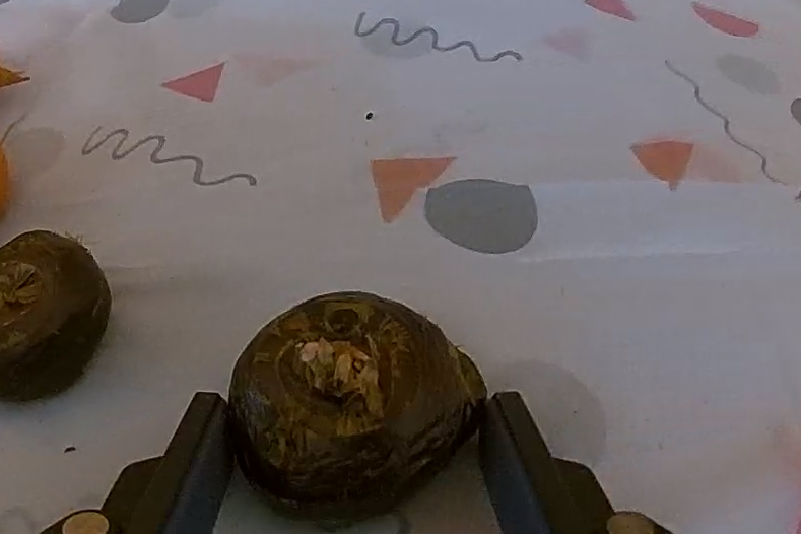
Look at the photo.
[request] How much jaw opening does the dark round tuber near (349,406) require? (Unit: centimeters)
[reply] 4.4cm
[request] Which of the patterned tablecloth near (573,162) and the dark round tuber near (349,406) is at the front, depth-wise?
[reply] the dark round tuber
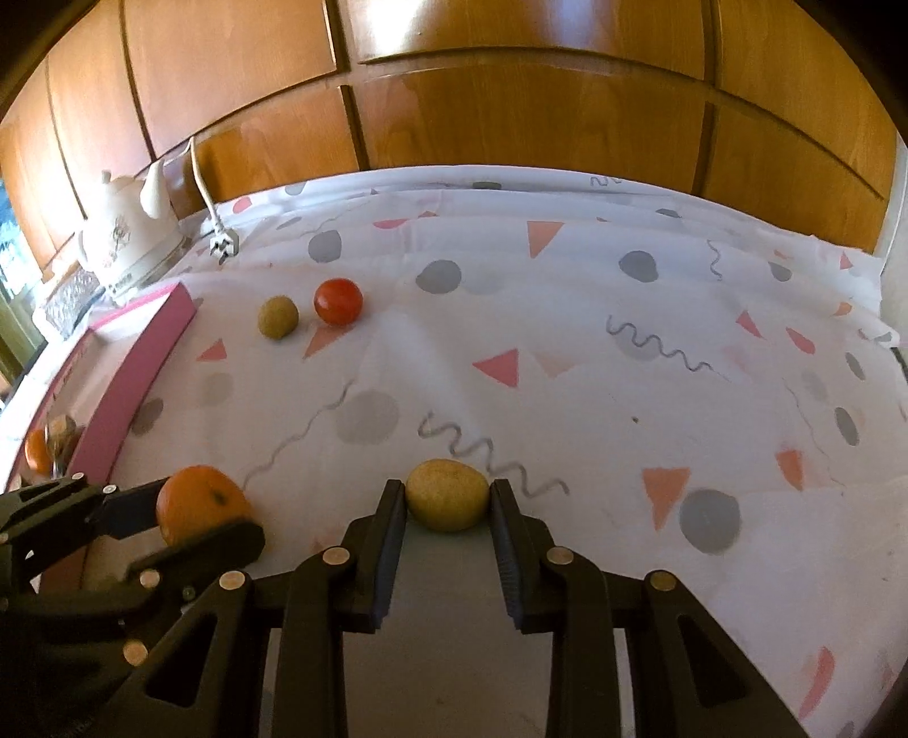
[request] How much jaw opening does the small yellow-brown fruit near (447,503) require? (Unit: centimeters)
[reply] 2.8cm
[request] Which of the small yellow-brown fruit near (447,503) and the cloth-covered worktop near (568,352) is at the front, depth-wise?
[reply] the small yellow-brown fruit
